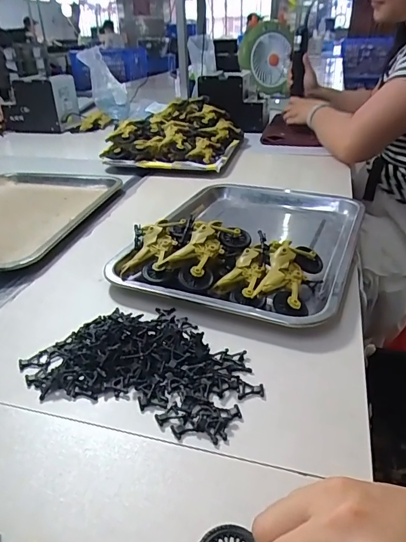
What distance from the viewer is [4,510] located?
25.9 centimetres

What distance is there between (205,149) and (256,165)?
0.219 metres

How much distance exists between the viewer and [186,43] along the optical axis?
165.0 cm

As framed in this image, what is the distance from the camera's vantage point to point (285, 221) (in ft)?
2.165

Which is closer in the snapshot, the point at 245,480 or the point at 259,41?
the point at 245,480

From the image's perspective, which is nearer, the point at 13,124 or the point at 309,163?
the point at 309,163

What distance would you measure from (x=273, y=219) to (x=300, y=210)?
0.048 m

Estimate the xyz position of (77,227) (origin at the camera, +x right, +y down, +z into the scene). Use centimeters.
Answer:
(-18.6, -6.4, 61.5)

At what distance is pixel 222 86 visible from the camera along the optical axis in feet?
3.772

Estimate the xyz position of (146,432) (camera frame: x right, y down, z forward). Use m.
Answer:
(-0.042, 0.119, 0.306)

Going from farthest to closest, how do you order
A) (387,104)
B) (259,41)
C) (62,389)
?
(259,41) > (387,104) > (62,389)

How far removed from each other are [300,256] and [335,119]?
1.938ft

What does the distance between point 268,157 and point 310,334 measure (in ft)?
2.365

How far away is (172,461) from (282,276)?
0.219m

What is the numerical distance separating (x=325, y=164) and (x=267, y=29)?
0.915m

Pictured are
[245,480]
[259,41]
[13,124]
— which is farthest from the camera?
[259,41]

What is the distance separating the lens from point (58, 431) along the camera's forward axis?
309 millimetres

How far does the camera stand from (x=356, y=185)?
3.702 ft

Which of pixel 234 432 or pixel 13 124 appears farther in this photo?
pixel 13 124

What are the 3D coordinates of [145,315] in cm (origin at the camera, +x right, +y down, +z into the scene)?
(-5.9, 4.6, 42.8)

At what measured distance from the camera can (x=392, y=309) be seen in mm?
1007

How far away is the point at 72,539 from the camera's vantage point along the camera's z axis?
9.57 inches

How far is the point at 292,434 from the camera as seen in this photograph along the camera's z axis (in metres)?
0.302
